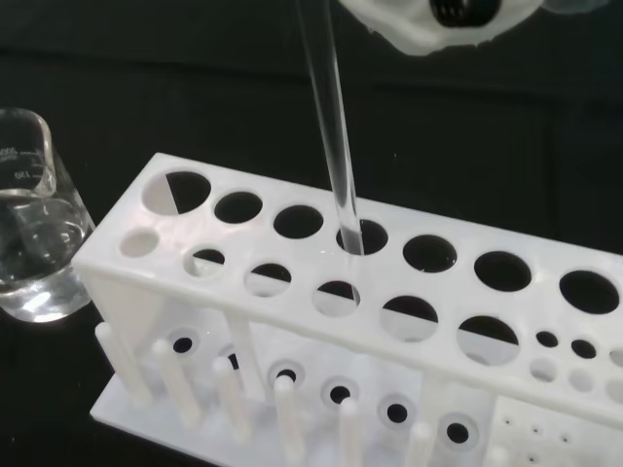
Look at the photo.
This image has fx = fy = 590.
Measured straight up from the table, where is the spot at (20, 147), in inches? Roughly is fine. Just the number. 3
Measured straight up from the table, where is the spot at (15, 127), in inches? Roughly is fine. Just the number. 3
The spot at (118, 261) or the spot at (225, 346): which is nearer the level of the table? spot at (225, 346)
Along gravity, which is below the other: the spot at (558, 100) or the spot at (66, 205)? spot at (558, 100)
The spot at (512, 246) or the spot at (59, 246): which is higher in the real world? spot at (512, 246)
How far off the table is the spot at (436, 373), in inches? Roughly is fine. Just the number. 3
